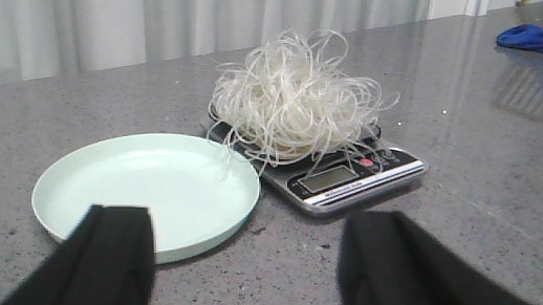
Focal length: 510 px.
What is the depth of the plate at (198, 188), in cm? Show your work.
Actual size ≈ 18.1 cm
Edges: (46, 170), (247, 215)
Apparent size = √((247 − 46)² + (215 − 170)²) = 206 px
Distance = focal length × actual size ÷ apparent size = 510 × 18.1 ÷ 206 = 44.8 cm
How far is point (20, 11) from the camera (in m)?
0.677
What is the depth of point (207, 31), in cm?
84.8
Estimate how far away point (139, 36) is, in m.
0.781
